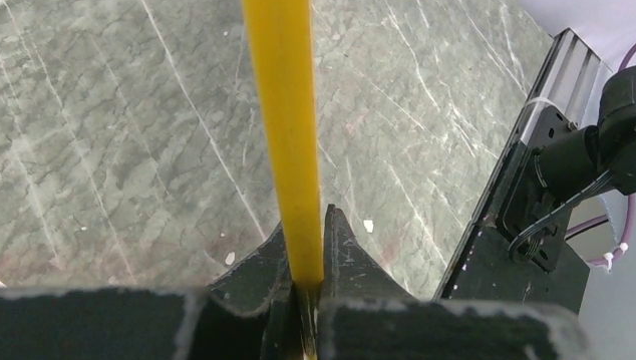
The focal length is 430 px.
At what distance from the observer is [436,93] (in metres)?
0.415

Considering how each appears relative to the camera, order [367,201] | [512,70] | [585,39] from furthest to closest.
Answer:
[585,39]
[512,70]
[367,201]

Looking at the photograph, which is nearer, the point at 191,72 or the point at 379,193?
the point at 191,72

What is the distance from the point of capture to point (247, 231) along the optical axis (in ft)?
0.925

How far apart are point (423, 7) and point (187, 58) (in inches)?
10.86

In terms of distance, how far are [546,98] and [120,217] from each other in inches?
18.13

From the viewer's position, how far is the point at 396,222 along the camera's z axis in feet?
1.105

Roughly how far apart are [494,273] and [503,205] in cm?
6.7

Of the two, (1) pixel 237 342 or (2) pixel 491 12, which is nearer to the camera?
(1) pixel 237 342

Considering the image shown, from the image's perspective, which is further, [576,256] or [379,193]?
[576,256]

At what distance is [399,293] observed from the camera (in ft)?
0.256

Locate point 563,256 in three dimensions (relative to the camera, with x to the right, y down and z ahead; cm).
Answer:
(23.3, 7.2, 40.0)

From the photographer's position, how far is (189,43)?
0.313 m

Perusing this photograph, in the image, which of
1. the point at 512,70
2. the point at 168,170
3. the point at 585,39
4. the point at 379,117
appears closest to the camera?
the point at 168,170

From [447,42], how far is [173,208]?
337mm

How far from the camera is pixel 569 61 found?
1.817ft

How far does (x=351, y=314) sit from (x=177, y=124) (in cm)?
27.4

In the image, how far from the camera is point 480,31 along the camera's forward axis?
49.2 centimetres

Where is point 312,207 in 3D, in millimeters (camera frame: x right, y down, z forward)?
(-1, 4, 70)

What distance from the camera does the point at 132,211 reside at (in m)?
0.256

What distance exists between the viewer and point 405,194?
35.1 centimetres

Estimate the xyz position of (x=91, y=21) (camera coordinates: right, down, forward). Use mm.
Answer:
(-149, -105, 287)

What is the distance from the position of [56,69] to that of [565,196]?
42.5cm
